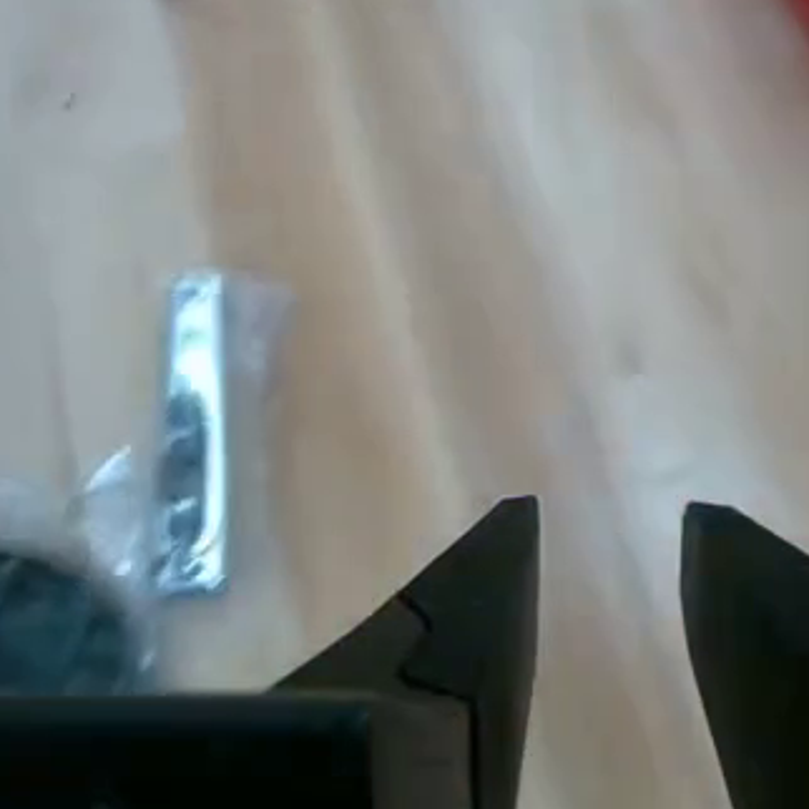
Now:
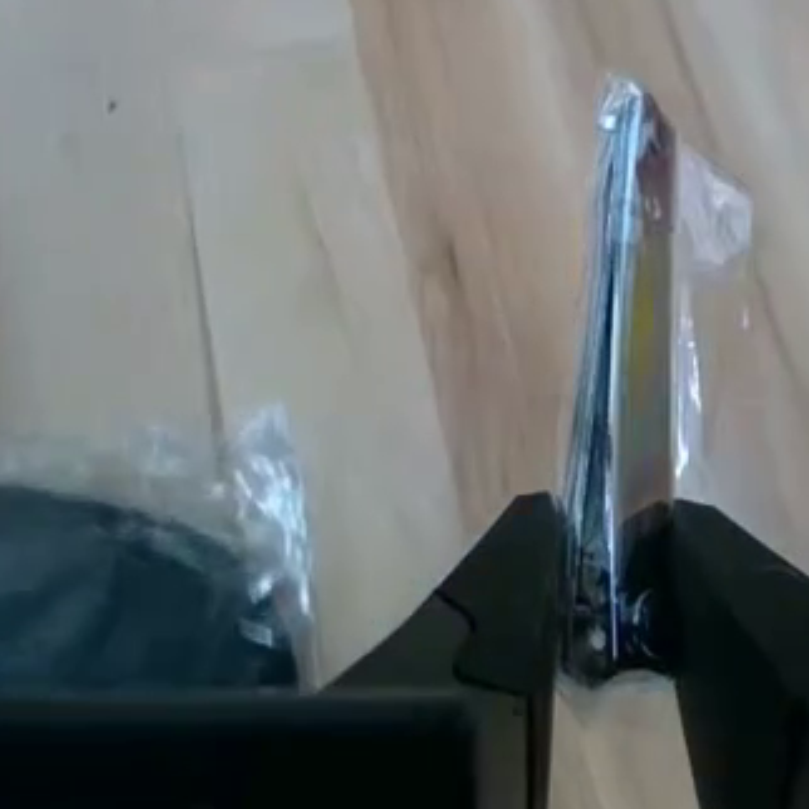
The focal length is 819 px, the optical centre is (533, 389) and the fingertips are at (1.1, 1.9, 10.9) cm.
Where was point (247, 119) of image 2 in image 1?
[92, 214]
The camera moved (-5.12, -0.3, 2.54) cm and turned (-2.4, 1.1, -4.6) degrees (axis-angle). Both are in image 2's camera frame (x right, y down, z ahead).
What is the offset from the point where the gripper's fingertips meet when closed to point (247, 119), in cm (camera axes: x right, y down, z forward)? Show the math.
Same point in image 1: (92, 214)
Lens distortion: small
With the camera's turn undone = (92, 214) rotated by (2.4, -1.1, 4.6) degrees = (84, 139)
Disparity in x = 84 - 247 = -163 px
Pixels from centre = 84 - 533 = -449 px
Depth = (focal length * move right - pixels from centre * move ahead) / disparity = (819 * (-5.12) - (-449) * 2.54) / (-163) = (-4193.28 - (-1140.46)) / (-163) = -3052.82 / (-163) = 18.7 cm
Right of the camera = (x - centre x) * depth / focal length = (247 - 533) * 18.7 / 819 = -6.5 cm
Down from the camera = (y - centre y) * depth / focal length = (119 - 389) * 18.7 / 819 = -6.2 cm
From the fingertips = (right, down, depth) - fingertips = (-6.5, -6.2, 18.7) - (1.1, 1.9, 10.9) = (-7.6, -8.1, 7.8) cm
Would closing now pinch that exact spot? no
